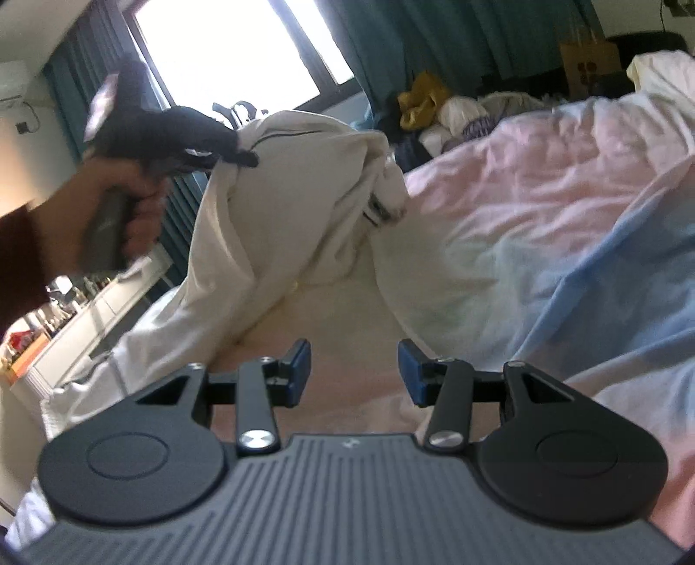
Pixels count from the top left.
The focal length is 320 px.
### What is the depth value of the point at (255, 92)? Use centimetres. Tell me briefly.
Around 160.4cm.

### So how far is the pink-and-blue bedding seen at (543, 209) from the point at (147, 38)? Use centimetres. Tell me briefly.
That's roughly 238.8cm.

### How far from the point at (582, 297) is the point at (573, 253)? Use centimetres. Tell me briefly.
About 6.7cm.

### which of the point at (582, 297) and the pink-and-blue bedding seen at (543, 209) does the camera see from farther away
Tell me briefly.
The pink-and-blue bedding seen at (543, 209) sits farther back.

